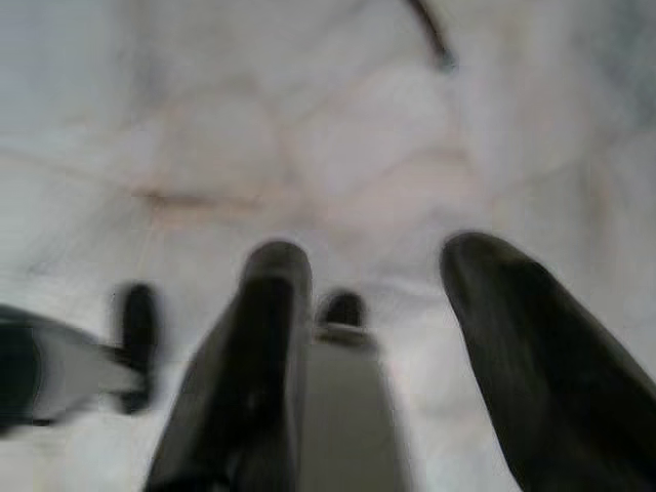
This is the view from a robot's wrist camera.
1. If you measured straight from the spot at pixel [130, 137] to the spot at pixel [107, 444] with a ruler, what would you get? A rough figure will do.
About 19 inches.
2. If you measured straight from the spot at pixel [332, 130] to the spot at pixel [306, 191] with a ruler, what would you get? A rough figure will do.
About 4 inches.
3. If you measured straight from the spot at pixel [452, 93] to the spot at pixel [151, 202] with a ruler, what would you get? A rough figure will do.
About 19 inches.
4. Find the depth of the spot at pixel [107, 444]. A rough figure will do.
Roughly 25 inches from the viewpoint.
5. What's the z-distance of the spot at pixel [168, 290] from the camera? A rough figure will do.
Roughly 25 inches.
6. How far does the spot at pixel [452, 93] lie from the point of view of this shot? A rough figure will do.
Close to 25 inches.
